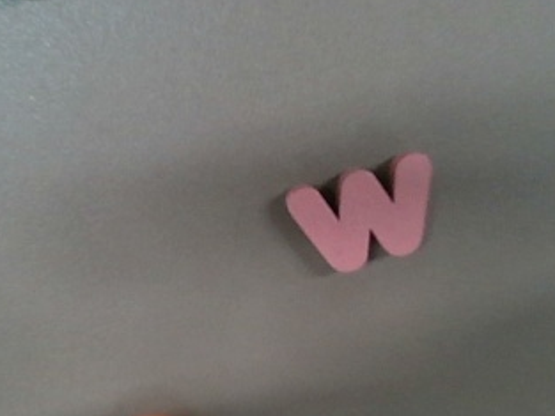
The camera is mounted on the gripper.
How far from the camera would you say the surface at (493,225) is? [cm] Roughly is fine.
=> ~18 cm
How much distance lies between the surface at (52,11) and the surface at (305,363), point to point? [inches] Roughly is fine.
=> ~4 in
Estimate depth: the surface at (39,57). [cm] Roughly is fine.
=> ~17 cm
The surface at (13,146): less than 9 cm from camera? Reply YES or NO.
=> NO
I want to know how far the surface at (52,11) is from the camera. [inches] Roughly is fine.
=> ~7 in
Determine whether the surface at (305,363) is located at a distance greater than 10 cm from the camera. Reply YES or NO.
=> YES
